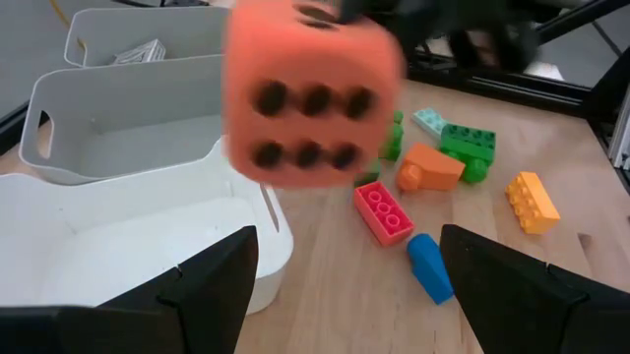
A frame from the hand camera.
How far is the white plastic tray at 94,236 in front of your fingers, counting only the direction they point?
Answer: About 14.4 centimeters
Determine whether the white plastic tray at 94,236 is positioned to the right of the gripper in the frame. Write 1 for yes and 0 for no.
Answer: 0
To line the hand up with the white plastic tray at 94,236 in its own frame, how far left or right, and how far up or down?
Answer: Left: 20.4 centimeters, down: 8.4 centimeters
